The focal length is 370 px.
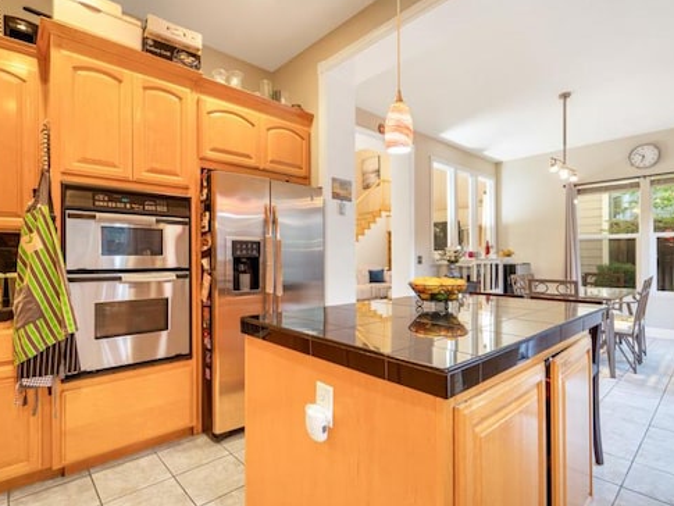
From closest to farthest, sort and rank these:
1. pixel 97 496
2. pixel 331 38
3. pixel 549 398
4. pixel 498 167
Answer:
pixel 549 398 < pixel 97 496 < pixel 331 38 < pixel 498 167

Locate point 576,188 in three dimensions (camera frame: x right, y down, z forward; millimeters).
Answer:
(3699, -1001, 5763)

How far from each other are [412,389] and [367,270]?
721 cm

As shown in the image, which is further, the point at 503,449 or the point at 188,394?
the point at 188,394

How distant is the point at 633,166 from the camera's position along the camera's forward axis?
210 inches

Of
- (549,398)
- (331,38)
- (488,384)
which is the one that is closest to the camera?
(488,384)

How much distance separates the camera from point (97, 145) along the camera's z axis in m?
2.04

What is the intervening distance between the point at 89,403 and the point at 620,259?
6690mm

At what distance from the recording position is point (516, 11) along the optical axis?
2578mm

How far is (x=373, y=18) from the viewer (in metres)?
2.51

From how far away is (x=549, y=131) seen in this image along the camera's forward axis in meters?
5.14

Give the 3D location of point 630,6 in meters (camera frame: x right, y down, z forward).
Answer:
(2.00, -1.68, 2.53)

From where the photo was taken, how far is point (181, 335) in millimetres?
2322

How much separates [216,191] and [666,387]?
13.4 ft

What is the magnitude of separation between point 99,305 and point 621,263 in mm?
6626

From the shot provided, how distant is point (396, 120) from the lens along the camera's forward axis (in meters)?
1.86

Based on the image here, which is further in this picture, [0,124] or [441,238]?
[441,238]

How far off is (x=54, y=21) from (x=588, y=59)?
3.89 m

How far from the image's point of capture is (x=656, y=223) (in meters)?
5.30

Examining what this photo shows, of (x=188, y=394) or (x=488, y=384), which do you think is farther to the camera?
(x=188, y=394)

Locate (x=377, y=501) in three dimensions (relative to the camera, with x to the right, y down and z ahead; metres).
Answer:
(0.11, 0.65, 0.99)

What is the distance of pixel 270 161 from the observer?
9.21 ft

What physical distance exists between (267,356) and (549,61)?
11.5 ft
